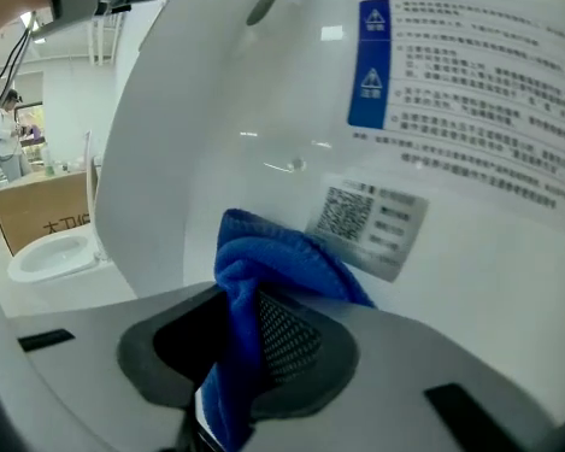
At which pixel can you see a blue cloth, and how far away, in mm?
[264, 260], 107 mm

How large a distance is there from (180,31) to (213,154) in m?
0.10

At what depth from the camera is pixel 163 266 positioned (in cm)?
14.3

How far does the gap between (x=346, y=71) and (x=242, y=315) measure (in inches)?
5.54

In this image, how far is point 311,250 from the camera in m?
0.11

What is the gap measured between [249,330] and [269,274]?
3.4 centimetres

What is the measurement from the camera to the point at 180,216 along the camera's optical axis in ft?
0.46

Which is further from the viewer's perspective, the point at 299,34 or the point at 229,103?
the point at 229,103

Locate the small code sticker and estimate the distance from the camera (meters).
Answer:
[370, 222], 0.083 meters

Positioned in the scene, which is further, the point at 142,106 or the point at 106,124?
the point at 106,124

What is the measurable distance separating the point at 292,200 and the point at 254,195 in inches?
1.03

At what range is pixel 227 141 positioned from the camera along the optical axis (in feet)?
0.39

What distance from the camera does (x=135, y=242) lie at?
122mm

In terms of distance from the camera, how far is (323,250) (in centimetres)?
9.9

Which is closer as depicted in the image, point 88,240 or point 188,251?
point 188,251

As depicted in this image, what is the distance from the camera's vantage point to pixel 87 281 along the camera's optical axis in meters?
0.38

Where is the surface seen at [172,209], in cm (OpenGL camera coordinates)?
(-9.0, 1.2, -13.3)

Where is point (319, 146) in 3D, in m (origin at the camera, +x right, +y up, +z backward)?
(0.020, 0.040, -0.088)

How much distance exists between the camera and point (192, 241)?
0.15 meters

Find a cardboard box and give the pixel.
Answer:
(41, 206)

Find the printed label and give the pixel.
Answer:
(475, 68)
